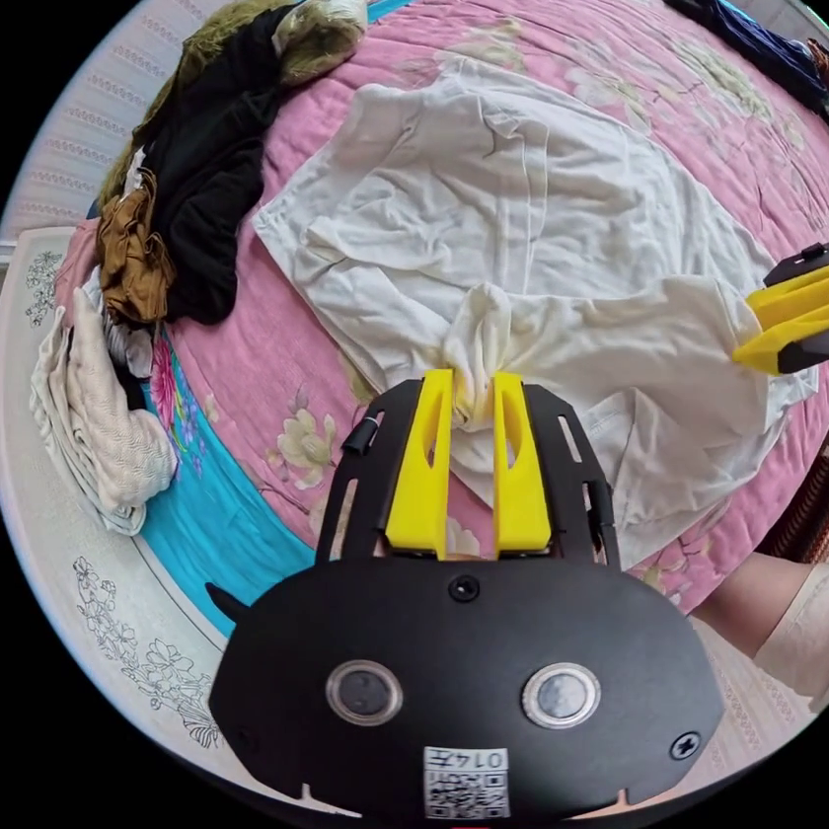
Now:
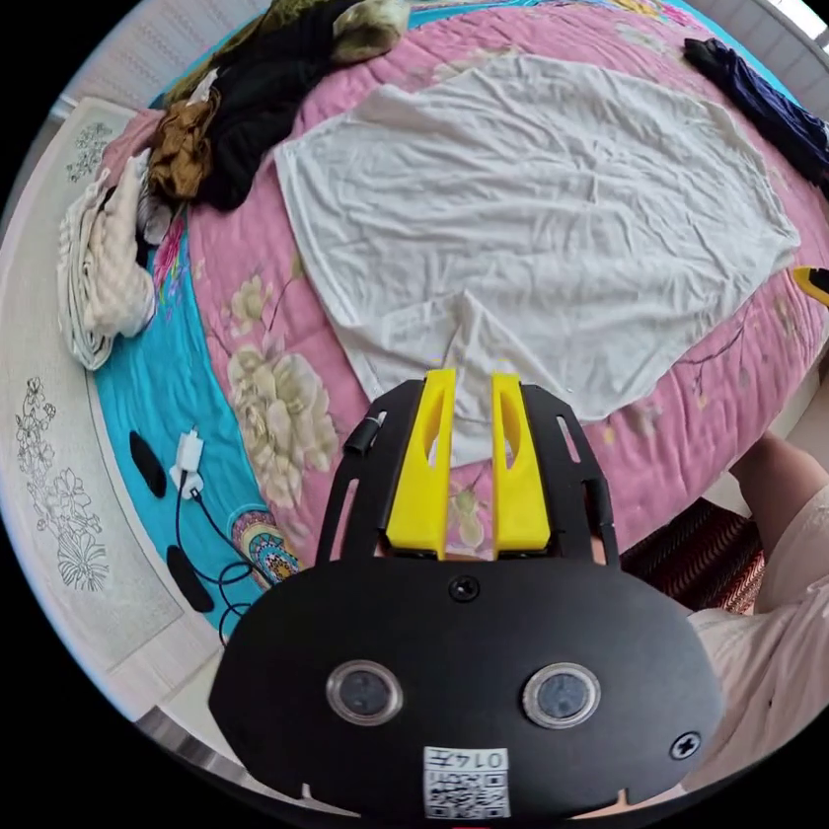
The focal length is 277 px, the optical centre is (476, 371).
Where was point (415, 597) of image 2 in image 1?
on the gripper
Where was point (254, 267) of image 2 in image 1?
[292, 399]
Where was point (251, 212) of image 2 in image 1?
[251, 317]
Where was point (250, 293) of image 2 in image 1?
[301, 434]
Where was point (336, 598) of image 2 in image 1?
on the gripper
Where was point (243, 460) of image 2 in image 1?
hidden
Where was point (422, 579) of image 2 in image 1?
on the gripper
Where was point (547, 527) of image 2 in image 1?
on the gripper
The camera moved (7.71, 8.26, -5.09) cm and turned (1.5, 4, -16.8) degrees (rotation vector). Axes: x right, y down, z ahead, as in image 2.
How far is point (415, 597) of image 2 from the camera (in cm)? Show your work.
Same point in image 1: it moves with the camera, so can't triangulate
Depth ≈ 4.4 cm
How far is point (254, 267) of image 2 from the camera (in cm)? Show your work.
Same point in image 1: (292, 399)
Lens distortion: too large to triangulate
Depth ≈ 20.5 cm
